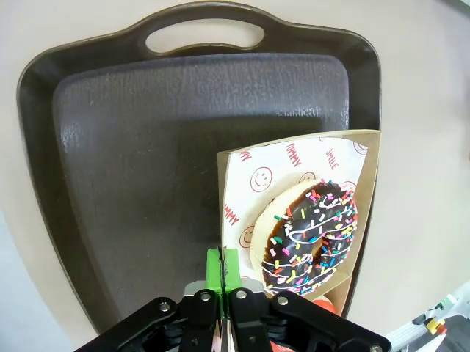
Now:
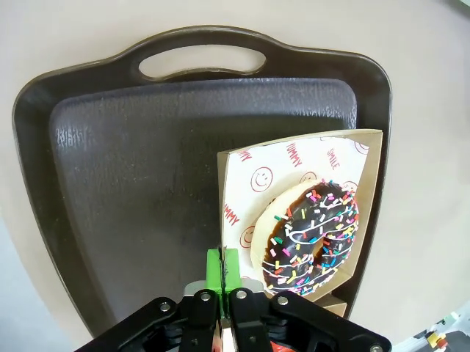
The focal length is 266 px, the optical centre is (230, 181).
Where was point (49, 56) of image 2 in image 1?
[54, 36]
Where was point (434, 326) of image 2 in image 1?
[432, 312]
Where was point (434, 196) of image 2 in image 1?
[427, 171]
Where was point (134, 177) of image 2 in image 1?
[138, 150]
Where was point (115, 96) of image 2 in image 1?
[120, 71]
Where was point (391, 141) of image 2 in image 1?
[383, 115]
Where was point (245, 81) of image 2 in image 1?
[245, 56]
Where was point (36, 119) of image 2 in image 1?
[41, 95]
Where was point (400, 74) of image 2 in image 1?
[388, 52]
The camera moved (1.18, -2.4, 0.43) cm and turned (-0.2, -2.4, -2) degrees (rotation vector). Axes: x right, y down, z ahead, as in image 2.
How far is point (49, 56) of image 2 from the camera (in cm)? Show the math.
Same point in image 1: (54, 36)
Lens distortion: too large to triangulate
Depth ≈ 15.8 cm
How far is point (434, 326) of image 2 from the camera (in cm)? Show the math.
Same point in image 1: (432, 312)
Lens distortion: too large to triangulate
Depth ≈ 63.7 cm
